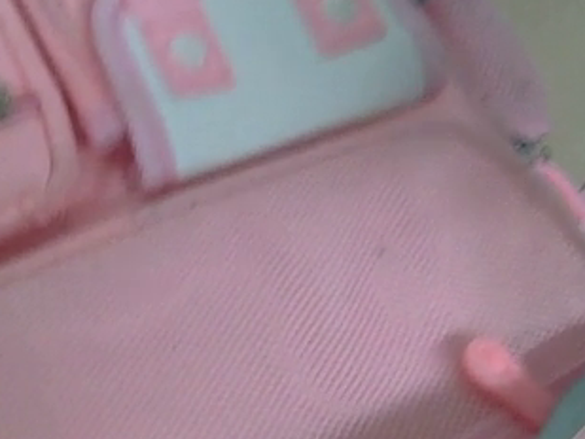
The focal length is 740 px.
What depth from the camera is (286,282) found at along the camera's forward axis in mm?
207

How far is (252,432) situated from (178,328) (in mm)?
33

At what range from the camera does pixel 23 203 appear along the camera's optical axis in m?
0.19

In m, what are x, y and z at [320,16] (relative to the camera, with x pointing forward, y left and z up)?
(0.250, -0.009, 0.066)

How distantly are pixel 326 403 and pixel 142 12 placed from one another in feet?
0.41

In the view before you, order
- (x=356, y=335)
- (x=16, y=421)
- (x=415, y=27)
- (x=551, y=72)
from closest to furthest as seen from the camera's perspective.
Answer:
(x=16, y=421) < (x=356, y=335) < (x=415, y=27) < (x=551, y=72)

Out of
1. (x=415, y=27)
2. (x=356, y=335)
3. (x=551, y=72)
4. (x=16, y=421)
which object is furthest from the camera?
(x=551, y=72)

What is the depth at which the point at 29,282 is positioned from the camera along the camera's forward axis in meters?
0.19

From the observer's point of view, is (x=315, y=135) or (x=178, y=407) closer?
(x=178, y=407)

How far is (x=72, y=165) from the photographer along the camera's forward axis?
198mm

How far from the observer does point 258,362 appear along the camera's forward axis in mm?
194

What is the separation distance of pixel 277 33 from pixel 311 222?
0.07m

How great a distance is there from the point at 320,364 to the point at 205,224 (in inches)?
1.96

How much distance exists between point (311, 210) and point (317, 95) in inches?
1.58

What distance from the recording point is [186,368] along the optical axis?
0.19 meters

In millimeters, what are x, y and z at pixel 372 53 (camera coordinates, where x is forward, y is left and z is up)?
(251, -25, 54)

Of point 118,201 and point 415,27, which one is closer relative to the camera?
point 118,201

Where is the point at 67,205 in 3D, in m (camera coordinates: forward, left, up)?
(0.198, 0.061, 0.004)

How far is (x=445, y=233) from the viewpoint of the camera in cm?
23.3

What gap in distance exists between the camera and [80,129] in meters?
0.21

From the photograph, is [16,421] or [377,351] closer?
[16,421]

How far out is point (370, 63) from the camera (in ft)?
0.82

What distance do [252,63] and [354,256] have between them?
0.07m
